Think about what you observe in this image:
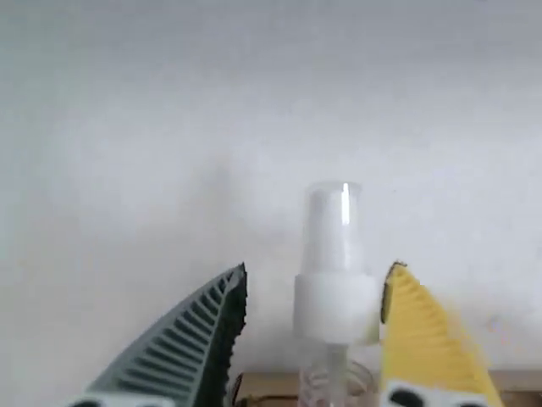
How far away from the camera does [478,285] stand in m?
0.180

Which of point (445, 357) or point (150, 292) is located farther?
point (150, 292)

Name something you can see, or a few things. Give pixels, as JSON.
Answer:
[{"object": "capped bottle", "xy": [329, 228]}]

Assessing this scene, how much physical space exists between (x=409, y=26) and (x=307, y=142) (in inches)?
3.28

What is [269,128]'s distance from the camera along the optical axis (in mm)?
190

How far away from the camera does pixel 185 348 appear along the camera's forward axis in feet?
0.306

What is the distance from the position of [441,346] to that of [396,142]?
0.390 feet

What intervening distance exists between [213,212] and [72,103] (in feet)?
0.290

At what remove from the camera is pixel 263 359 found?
17.0cm

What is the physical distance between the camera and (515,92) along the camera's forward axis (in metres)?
0.198

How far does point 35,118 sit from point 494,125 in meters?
0.228

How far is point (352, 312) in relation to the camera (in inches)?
4.92

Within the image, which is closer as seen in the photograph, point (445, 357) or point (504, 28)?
point (445, 357)

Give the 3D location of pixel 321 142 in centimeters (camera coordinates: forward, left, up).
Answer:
(19.0, -2.5, 3.1)

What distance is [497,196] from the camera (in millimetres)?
190

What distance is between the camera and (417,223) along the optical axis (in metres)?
0.185

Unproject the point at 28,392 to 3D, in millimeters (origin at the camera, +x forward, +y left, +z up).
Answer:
(161, 103, -79)
